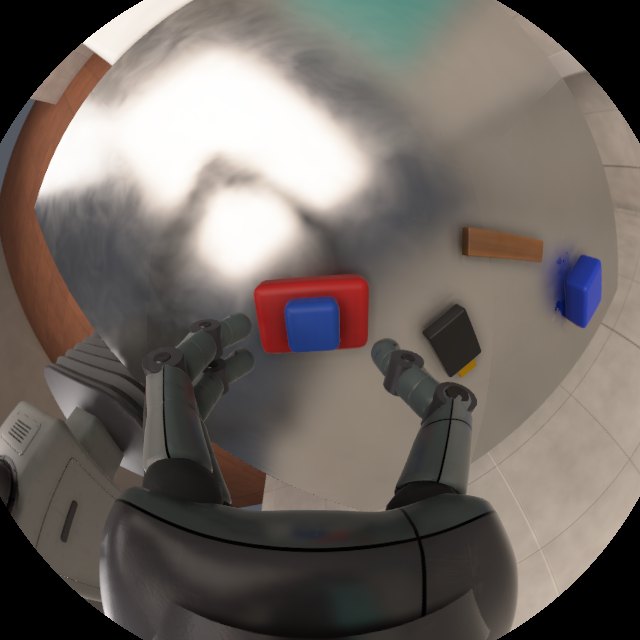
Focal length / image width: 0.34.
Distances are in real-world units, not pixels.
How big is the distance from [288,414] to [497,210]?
33.2cm

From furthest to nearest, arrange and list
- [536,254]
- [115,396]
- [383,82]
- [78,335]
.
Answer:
[78,335] > [115,396] > [536,254] > [383,82]

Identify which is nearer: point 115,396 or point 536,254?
point 536,254

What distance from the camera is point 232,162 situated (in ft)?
0.468

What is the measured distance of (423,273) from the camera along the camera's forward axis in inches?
7.30

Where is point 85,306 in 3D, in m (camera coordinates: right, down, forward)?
(-0.326, -0.019, 0.180)

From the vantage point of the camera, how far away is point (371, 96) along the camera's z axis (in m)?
0.120

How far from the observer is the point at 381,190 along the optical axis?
0.516 ft

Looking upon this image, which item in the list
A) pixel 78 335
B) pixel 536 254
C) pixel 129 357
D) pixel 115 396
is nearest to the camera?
pixel 536 254

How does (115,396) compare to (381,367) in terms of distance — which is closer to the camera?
(381,367)

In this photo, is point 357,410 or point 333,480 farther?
point 333,480

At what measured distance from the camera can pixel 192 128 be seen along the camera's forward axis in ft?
0.405

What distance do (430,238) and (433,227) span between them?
0.036 ft

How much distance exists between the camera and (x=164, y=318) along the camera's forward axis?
0.193 metres

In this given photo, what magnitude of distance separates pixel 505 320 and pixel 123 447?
72.7 cm

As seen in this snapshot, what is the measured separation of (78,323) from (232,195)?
2.273 metres

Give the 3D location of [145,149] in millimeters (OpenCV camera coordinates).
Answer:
(-176, -172, 123)

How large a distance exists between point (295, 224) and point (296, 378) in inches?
5.90

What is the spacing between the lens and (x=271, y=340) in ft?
0.566

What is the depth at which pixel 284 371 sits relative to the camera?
22.0cm

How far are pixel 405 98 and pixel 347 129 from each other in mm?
75

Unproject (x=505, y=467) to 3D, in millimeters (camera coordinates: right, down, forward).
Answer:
(497, 395, 343)

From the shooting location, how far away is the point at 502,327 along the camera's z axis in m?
0.212
